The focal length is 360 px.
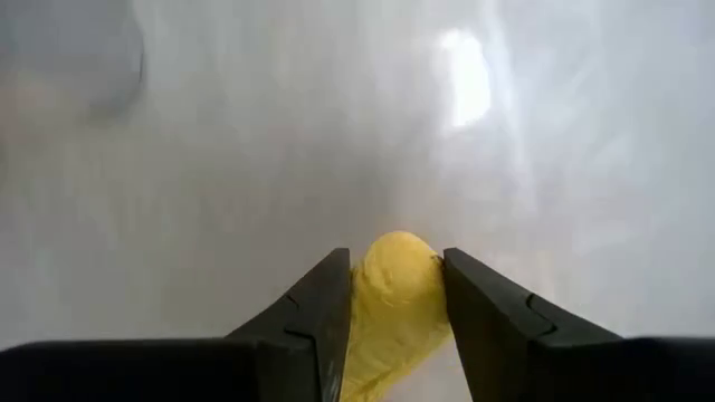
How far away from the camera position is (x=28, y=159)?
198 millimetres

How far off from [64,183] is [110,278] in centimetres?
5.8

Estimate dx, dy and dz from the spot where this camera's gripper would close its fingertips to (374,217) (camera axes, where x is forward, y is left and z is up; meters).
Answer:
(0.071, 0.004, 0.011)

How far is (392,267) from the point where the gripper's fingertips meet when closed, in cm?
0.3

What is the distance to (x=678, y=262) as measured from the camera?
0.167 meters

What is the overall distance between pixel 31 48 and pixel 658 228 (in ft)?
1.063

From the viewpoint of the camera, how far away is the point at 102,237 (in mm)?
199

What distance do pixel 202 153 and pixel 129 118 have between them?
0.144 ft

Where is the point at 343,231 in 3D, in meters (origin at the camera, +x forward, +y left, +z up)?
(0.183, 0.009, -0.015)

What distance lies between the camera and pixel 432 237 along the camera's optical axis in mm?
178

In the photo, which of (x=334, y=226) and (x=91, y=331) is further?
(x=91, y=331)

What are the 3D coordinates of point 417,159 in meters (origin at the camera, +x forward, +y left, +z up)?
(0.174, -0.027, 0.021)

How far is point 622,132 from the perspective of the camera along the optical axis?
16.3 centimetres

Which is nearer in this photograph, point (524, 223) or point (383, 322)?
point (383, 322)

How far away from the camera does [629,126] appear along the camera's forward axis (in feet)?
0.531

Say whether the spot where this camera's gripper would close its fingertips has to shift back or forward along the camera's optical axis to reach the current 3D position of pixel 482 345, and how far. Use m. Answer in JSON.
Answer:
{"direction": "back", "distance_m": 0.033}

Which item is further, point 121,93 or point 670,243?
point 121,93

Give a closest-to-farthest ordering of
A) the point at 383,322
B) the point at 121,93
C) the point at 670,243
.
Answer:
the point at 383,322 < the point at 670,243 < the point at 121,93

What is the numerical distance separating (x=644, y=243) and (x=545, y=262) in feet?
0.146

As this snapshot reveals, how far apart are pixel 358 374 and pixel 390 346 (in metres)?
0.016

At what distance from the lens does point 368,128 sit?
17.5cm

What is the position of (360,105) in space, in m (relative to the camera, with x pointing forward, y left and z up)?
(0.174, 0.000, 0.046)

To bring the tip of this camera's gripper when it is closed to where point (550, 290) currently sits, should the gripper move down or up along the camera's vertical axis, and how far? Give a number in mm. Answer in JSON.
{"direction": "down", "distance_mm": 24}

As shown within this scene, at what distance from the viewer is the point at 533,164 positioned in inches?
6.64

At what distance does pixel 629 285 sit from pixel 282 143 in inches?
7.10

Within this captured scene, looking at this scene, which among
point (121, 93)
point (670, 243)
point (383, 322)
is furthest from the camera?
point (121, 93)

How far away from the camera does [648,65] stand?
0.518 feet
